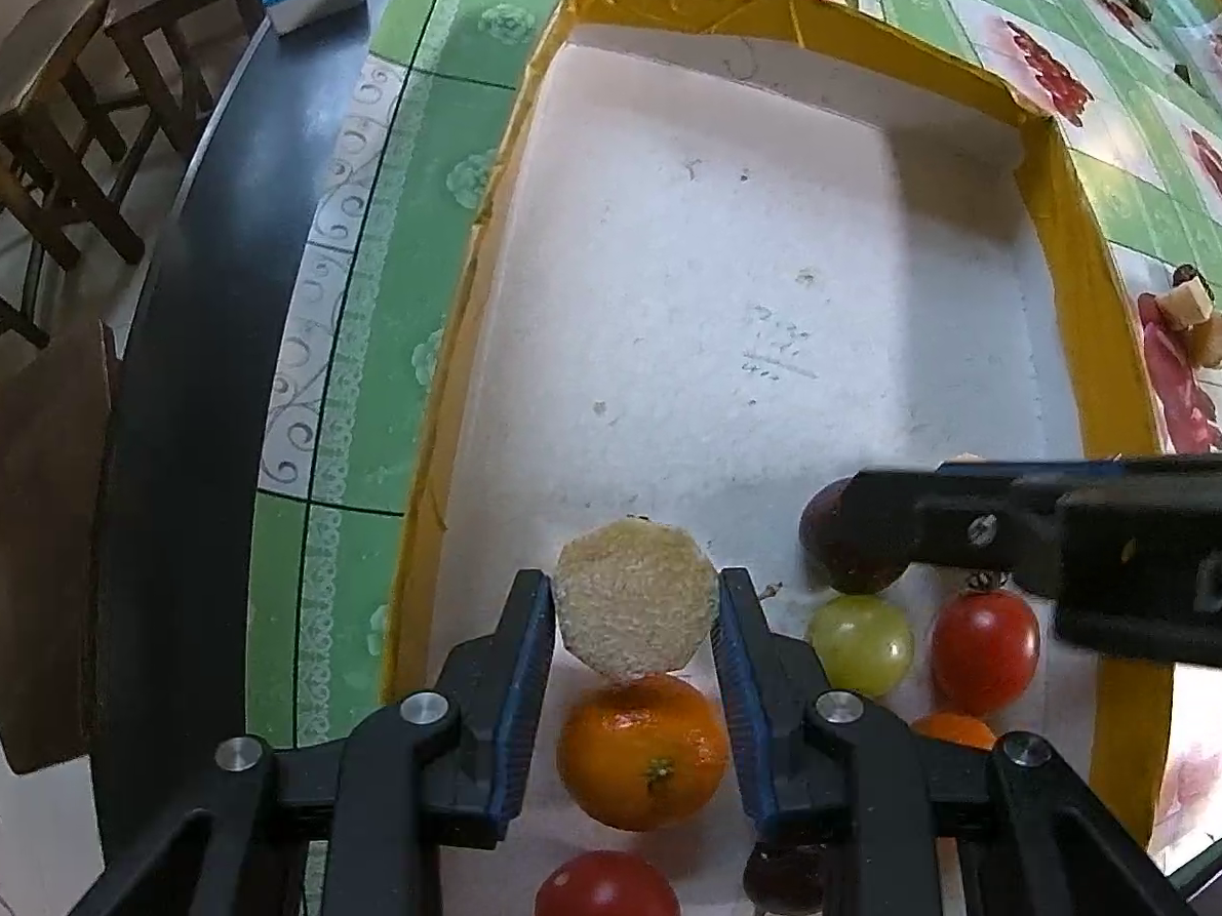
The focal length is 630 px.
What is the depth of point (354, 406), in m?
0.145
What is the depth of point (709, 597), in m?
0.113
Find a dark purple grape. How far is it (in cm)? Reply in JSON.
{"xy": [818, 542], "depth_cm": 14.3}
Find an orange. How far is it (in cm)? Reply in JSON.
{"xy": [641, 750], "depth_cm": 10.9}
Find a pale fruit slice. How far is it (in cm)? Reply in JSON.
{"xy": [636, 593], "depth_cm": 11.3}
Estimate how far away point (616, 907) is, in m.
0.102
